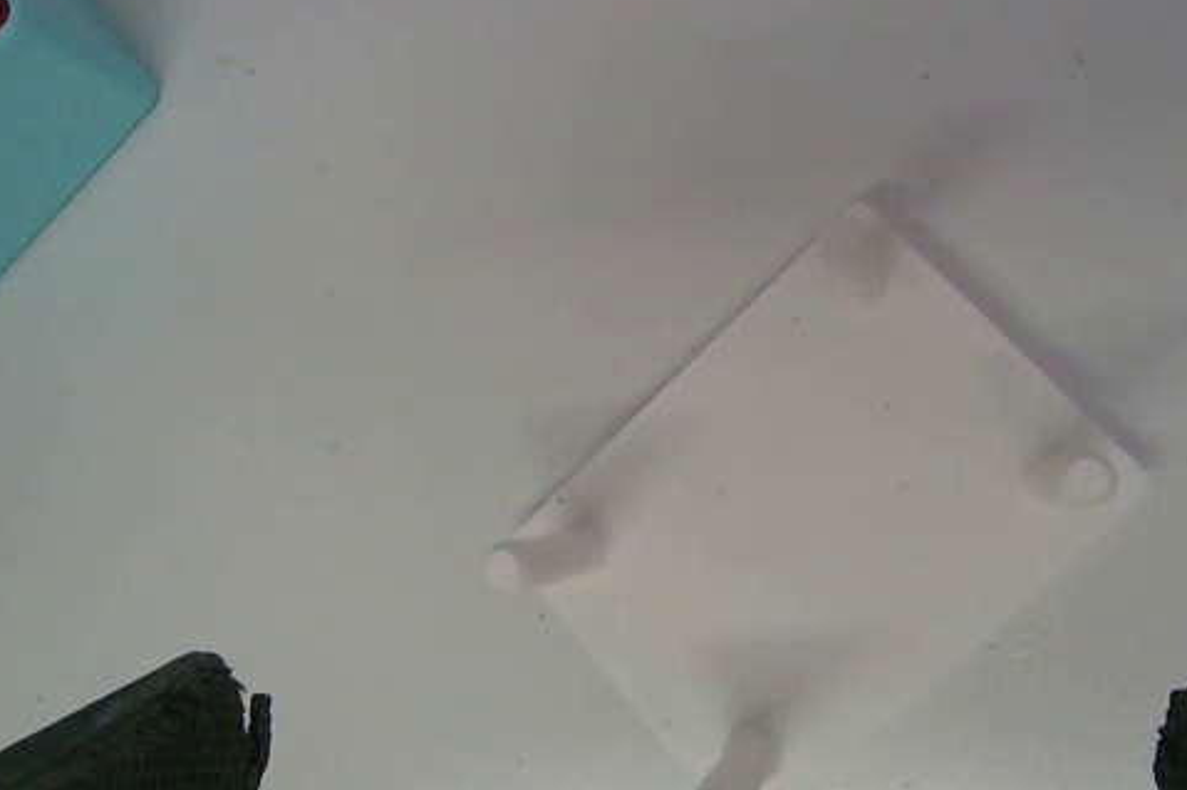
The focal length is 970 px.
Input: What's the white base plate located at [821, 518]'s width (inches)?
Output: 6.2 in
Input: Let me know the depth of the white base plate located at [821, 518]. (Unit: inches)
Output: 11.5 in
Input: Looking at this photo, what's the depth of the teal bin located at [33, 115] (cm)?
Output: 34.2 cm
